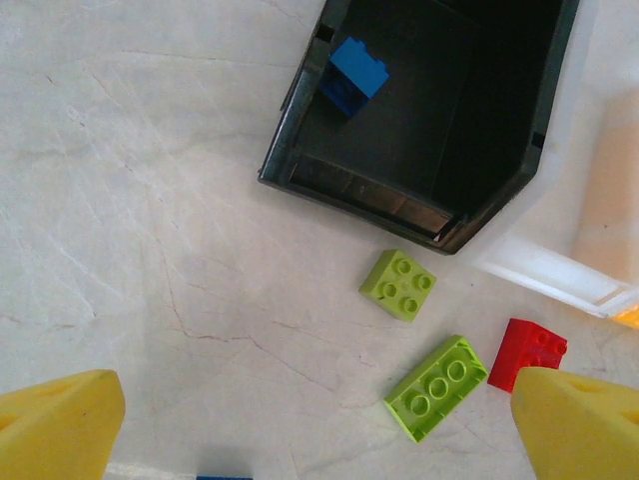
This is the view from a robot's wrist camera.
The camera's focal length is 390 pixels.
### If the arm carries something sideways from the red lego at (x=529, y=345) to the blue lego at (x=353, y=77), which direction does it move across the picture, left or right?
left

### If a printer prints this photo starting from its top edge, which of the red lego at (x=529, y=345) or the blue lego at (x=353, y=77) gets printed first?
the blue lego

### Is it false that the red lego at (x=529, y=345) sits right of the photo's centre?
no

### If the screen darkens row by row starting at the top, which of the green lego at (x=435, y=387) or the blue lego at (x=353, y=77) goes dark first?
the blue lego

